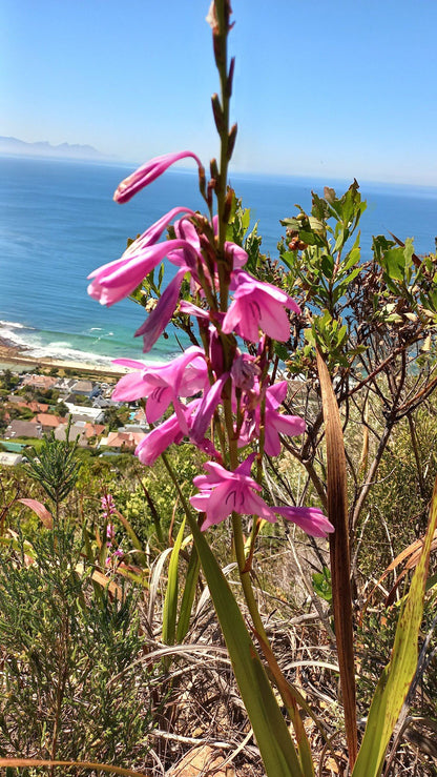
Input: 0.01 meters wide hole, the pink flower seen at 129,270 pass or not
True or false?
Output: False
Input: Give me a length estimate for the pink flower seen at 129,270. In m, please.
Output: I make the pink flower seen at 129,270 about 0.08 meters.
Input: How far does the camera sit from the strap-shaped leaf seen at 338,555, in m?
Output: I'd say 0.67 meters.
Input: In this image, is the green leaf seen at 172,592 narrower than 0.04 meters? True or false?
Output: True
